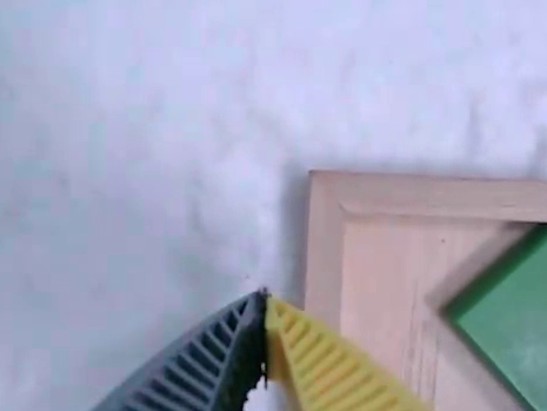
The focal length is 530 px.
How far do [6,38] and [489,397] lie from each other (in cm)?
13.7

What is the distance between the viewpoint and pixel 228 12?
0.12m

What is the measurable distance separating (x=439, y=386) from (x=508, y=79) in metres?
0.07

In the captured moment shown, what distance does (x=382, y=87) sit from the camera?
12.1cm

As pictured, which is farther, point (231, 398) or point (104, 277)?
point (104, 277)

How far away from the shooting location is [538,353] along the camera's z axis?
0.387 ft

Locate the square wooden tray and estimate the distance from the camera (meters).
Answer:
(326, 240), 0.118 meters

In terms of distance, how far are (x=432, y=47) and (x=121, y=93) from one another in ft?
0.23

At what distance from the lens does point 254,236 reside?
0.407 feet

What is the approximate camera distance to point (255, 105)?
12.1cm

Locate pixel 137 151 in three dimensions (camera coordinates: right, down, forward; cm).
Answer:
(-3.1, -1.2, 12.1)

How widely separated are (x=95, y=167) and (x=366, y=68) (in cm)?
6.5

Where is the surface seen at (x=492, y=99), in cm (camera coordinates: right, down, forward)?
(5.0, -2.4, 12.2)

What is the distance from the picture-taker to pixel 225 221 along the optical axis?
4.86 inches

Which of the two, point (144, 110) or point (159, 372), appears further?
point (144, 110)

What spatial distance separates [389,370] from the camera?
4.92 inches

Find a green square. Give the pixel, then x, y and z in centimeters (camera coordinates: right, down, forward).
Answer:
(535, 318), at (5.8, 2.5, 11.7)

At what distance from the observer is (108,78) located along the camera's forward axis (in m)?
0.12
